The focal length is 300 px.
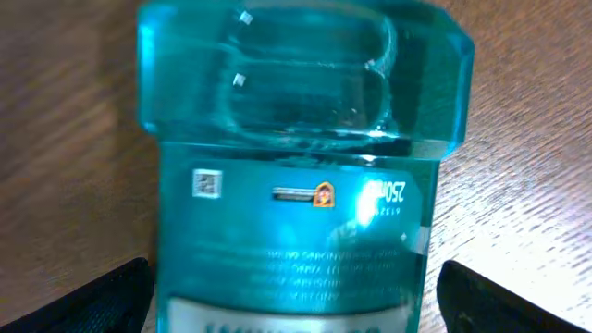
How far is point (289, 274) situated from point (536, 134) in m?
0.101

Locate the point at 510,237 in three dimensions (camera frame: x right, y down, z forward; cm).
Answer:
(7.8, 2.6, 10.7)

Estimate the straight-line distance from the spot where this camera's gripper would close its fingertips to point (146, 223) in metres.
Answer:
0.052

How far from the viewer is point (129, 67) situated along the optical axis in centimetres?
9.7

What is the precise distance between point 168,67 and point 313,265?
62mm

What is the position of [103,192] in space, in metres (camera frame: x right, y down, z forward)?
(-0.063, 0.009, 0.099)

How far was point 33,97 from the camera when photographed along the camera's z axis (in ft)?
0.315

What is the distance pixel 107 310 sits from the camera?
2.89 inches

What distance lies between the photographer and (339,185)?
0.071 m

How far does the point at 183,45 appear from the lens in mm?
76

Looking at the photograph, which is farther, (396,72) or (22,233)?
(22,233)

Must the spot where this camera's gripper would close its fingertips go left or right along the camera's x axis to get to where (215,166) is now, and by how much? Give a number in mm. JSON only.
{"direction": "left", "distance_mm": 18}

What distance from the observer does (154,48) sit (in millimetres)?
78

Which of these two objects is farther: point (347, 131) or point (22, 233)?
point (22, 233)

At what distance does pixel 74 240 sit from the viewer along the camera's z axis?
100 mm

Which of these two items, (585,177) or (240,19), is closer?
(240,19)

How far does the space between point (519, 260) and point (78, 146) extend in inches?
6.25

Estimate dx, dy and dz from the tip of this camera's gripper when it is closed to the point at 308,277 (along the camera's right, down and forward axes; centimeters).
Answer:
(0.4, -0.8, -2.4)

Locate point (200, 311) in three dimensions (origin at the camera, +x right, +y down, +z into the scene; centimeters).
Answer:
(-2.3, 3.6, 7.3)

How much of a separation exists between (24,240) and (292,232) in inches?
3.72

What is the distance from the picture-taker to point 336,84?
7.5 cm

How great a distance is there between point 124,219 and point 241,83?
0.209 ft

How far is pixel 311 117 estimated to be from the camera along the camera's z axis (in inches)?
2.93
